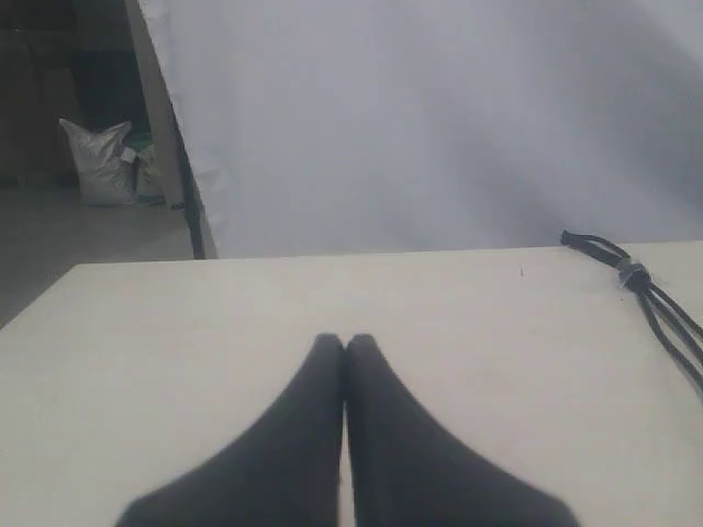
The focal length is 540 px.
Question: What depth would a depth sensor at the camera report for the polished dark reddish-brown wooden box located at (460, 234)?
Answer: Not found

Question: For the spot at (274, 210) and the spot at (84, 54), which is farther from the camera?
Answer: The spot at (84, 54)

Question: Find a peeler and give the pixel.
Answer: Not in frame

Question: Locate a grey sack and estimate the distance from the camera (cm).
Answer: (98, 160), 277.8 cm

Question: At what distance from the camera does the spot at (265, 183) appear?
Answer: 100.8 cm

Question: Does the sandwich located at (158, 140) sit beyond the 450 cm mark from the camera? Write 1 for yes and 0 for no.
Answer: Not in frame

